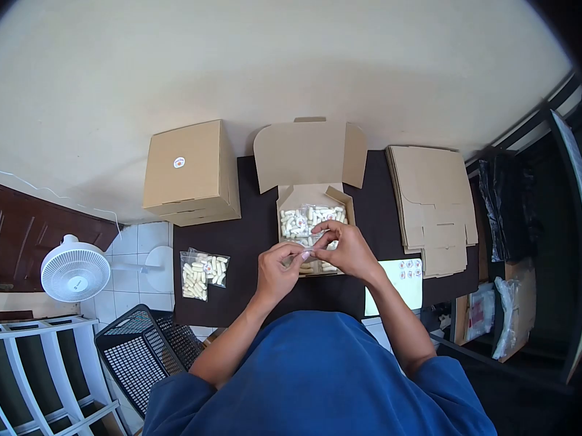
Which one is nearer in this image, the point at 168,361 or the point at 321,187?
the point at 321,187

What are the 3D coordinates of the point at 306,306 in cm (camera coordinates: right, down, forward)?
(4.7, 24.9, 59.9)

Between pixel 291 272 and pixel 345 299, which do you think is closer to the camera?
pixel 291 272

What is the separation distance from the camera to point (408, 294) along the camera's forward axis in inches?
23.73

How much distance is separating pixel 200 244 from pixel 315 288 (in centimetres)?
36.9

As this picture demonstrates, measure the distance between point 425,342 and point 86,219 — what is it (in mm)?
2345

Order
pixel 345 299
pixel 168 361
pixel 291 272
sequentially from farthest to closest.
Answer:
pixel 168 361 > pixel 345 299 > pixel 291 272

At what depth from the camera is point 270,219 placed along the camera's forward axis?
2.197ft

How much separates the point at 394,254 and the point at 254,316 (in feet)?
1.544

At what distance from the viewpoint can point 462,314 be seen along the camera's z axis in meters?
0.810

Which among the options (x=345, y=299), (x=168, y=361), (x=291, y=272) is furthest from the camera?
(x=168, y=361)

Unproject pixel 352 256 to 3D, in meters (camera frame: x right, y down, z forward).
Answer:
(0.105, 0.063, 0.367)

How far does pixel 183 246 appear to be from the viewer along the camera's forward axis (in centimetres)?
63.4

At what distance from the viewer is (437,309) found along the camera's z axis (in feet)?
3.577

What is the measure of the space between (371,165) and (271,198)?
0.345 metres

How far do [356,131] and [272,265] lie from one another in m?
0.418

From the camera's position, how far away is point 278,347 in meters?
0.323

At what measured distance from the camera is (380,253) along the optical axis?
2.076ft

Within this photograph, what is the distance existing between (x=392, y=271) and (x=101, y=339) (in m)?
1.128

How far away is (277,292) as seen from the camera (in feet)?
1.262

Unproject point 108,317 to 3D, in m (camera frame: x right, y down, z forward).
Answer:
(-1.384, 0.749, 1.156)

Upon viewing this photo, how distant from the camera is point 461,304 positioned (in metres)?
0.822
